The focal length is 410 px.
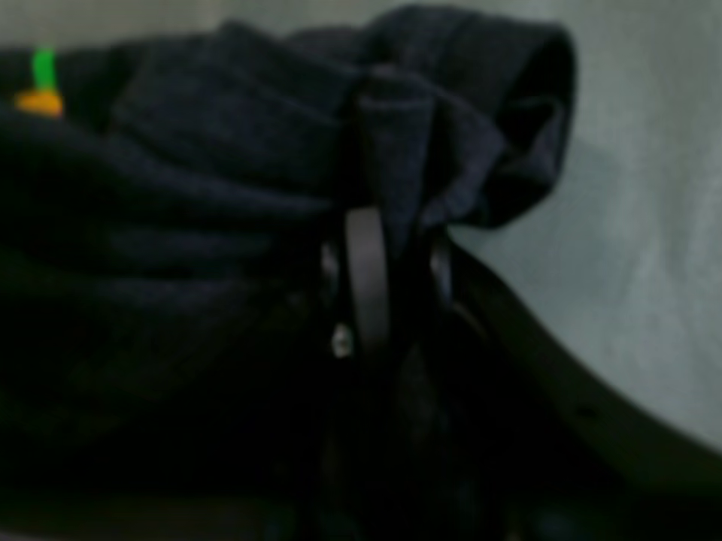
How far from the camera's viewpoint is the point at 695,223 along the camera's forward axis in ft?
0.390

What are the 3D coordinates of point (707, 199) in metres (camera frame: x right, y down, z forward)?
(0.108, -0.022, 0.118)

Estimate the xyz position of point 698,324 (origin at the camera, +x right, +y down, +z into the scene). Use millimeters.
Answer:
(109, 18, 122)

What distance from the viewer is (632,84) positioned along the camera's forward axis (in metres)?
0.116

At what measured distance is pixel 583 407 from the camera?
5.5 cm

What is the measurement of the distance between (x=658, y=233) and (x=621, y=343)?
3.7 centimetres

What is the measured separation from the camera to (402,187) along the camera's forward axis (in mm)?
100

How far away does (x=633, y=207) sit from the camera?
12.1cm

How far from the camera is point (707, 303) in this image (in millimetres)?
121

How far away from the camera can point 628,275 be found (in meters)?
0.123

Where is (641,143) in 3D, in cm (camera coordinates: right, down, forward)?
(8.6, -3.9, 11.8)

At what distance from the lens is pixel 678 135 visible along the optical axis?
116mm

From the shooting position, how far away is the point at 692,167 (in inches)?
4.61

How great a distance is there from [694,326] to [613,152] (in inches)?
2.46

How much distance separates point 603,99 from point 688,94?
25 millimetres
